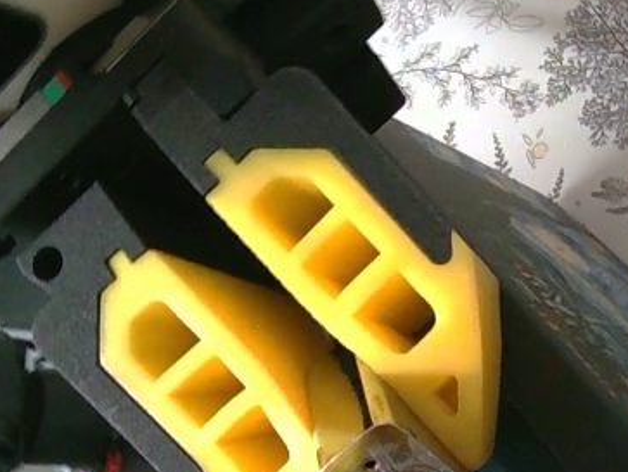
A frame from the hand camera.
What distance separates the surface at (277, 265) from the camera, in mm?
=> Roughly 107 mm.
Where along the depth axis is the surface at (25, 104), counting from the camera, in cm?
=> Maybe 12.0 cm.
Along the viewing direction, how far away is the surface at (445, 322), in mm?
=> I'd estimate 104 mm.
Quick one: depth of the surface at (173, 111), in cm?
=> I'd estimate 11.0 cm.
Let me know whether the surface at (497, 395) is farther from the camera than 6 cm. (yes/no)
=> yes
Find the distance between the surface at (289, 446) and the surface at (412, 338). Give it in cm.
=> Straight line: 2.7 cm.
